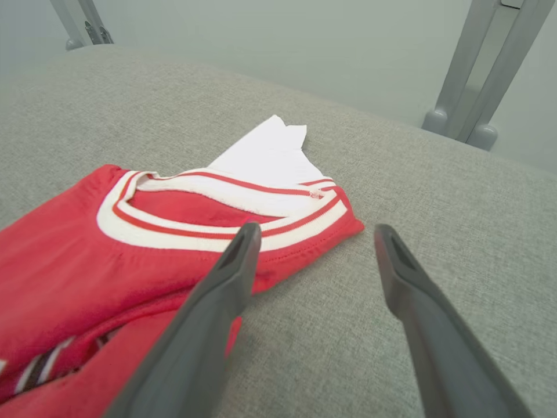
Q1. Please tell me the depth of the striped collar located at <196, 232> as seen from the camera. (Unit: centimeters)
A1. 15 cm

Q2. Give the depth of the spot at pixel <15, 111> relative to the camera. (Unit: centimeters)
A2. 32 cm

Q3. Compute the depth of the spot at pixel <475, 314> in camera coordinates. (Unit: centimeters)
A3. 14 cm

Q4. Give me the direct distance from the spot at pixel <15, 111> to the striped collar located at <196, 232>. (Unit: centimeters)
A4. 31 cm

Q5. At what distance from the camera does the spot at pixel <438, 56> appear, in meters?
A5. 0.44 m

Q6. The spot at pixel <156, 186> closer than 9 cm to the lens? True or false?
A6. false

